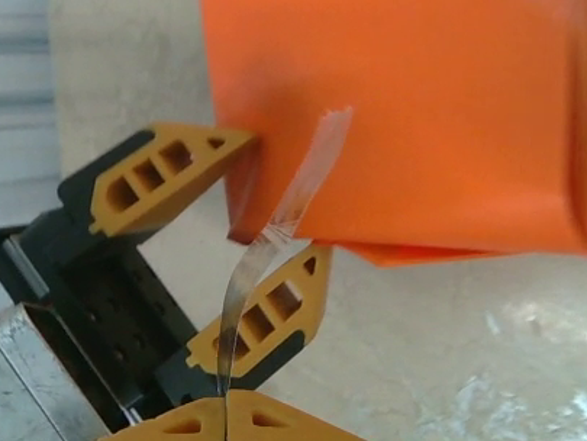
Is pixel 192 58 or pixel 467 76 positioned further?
pixel 192 58

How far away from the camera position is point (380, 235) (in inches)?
6.44

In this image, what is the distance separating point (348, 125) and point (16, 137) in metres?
0.666

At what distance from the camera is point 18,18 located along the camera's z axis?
0.664m

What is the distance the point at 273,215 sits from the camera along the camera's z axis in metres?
0.205

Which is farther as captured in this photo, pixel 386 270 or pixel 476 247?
pixel 386 270

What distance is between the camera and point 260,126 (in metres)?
0.203

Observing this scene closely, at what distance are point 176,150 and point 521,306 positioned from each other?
13.8 cm

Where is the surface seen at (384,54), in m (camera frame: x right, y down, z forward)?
(0.023, -0.043, 0.151)

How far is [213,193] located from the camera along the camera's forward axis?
0.386 metres

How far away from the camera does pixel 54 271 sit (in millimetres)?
186

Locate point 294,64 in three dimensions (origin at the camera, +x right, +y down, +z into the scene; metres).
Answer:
(0.000, -0.049, 0.182)

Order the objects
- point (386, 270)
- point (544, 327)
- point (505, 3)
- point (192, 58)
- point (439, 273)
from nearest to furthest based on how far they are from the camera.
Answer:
point (505, 3)
point (544, 327)
point (439, 273)
point (386, 270)
point (192, 58)

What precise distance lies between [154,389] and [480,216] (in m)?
0.120

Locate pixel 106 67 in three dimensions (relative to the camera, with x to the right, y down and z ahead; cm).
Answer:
(-17.4, -14.2, 51.3)

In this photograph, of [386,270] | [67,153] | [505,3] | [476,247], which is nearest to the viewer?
[505,3]

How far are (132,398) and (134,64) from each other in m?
0.347

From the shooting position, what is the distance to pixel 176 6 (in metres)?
0.388

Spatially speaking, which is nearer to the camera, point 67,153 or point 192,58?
point 192,58

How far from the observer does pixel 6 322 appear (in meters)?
0.128

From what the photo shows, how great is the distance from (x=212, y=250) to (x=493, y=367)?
220 millimetres

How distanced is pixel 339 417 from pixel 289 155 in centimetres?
18.1

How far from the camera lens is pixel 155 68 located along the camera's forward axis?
0.430 m
